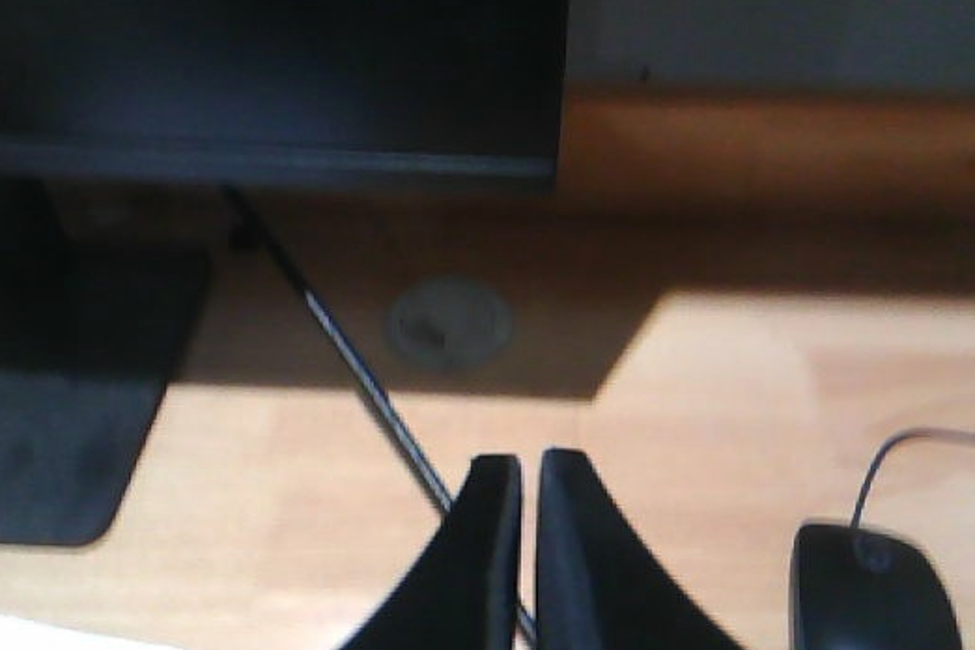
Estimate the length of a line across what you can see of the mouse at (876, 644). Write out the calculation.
Actual size ≈ 6.2 cm
Edges: (791, 644), (962, 644)
Apparent size = 962 - 791 = 171 px
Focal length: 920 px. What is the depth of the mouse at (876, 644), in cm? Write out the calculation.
Depth = focal length × actual size / apparent size = 920 × 6.2 / 171 = 33.4 cm
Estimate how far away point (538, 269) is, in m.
0.529
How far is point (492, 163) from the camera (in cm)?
32.6
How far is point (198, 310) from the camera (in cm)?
49.6
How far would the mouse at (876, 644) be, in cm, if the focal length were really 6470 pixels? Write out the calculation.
Depth = focal length × actual size / apparent size = 6470 × 6.2 / 171 = 234.6 cm
